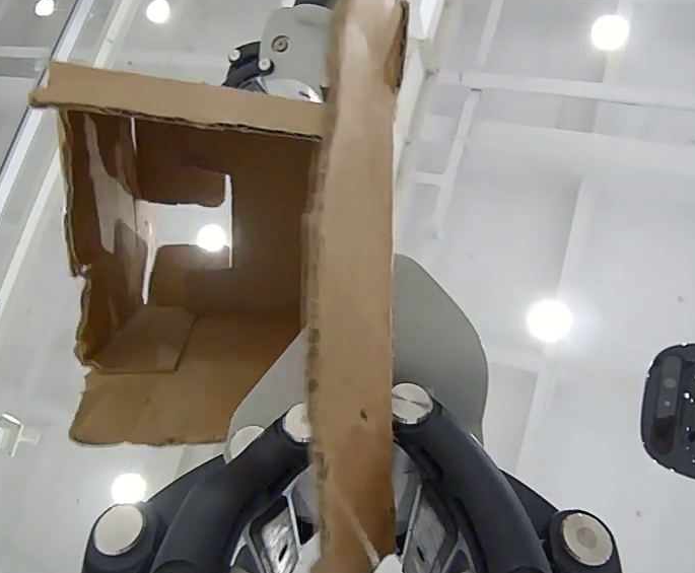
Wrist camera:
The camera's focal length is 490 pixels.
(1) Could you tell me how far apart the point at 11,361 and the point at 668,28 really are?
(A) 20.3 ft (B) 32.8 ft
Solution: (A) 20.3 ft
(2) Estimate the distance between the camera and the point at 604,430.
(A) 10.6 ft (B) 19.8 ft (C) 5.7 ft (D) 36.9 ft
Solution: (A) 10.6 ft
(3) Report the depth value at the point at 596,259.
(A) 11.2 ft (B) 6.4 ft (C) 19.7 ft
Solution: (A) 11.2 ft
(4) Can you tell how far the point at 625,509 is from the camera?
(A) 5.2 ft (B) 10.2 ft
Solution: (B) 10.2 ft
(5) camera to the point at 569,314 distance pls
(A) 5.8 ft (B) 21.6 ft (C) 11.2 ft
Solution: (C) 11.2 ft
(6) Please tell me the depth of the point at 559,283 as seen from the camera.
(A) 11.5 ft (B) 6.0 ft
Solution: (A) 11.5 ft
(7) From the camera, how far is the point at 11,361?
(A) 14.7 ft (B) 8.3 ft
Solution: (A) 14.7 ft
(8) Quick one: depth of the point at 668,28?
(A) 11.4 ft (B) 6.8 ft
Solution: (A) 11.4 ft
